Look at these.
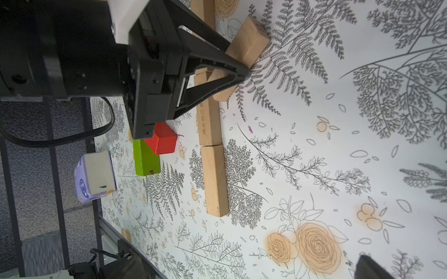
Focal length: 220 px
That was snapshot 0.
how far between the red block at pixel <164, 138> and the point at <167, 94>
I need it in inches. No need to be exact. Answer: 7 inches
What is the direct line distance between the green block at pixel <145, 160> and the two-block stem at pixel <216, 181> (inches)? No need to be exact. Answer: 7 inches
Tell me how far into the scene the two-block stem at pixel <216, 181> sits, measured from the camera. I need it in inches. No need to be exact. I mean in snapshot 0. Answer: 10 inches
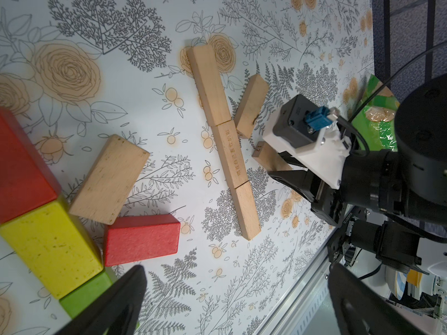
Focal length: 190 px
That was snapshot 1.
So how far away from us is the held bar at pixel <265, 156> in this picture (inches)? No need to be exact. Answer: 10 inches
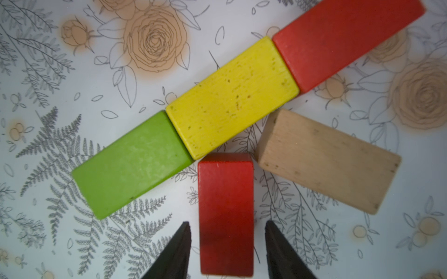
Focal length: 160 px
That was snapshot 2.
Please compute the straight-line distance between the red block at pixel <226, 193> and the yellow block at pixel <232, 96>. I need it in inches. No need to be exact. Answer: 2 inches
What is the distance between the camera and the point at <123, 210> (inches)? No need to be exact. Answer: 5 inches
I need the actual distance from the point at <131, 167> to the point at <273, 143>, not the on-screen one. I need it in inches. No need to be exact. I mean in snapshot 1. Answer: 5 inches
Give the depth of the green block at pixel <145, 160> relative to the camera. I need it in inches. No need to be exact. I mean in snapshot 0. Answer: 14 inches
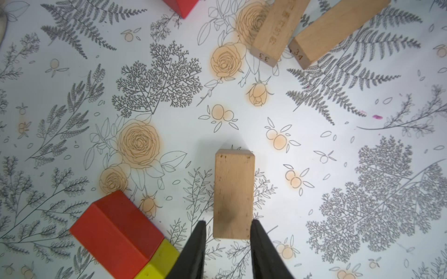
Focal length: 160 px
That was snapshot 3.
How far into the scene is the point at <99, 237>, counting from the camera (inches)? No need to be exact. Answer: 5 inches
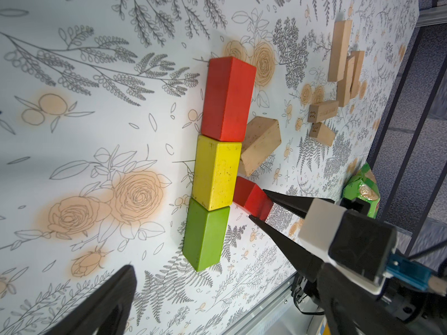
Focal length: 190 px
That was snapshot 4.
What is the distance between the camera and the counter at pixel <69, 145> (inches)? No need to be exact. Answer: 5 inches
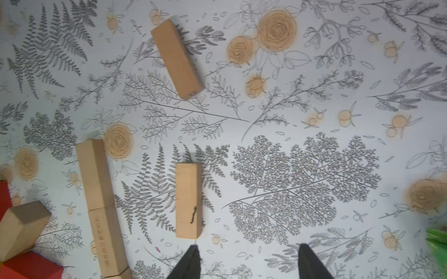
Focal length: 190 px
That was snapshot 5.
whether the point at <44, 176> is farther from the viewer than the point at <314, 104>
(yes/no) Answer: yes
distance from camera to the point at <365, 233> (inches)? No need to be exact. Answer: 7 inches
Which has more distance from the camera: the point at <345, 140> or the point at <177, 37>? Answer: the point at <177, 37>
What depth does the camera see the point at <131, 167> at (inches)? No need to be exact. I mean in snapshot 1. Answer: 6 inches
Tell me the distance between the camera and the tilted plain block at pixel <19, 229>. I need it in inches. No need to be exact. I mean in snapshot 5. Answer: 10 inches
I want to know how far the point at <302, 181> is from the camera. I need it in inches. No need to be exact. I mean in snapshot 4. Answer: 14 inches
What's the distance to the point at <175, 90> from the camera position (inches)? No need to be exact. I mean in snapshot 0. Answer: 6 inches
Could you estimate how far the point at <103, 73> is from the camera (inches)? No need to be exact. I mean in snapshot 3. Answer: 6 inches
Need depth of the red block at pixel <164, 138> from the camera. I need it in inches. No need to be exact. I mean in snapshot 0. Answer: 12 inches
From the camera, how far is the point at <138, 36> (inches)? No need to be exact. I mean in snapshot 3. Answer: 6 inches
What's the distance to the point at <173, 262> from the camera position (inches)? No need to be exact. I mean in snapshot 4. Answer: 8 inches
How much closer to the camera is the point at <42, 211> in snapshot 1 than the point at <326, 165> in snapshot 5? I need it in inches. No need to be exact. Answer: 2 inches
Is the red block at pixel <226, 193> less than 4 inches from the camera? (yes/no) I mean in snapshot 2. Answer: yes
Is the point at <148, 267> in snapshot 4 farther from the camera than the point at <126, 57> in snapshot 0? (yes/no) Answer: yes
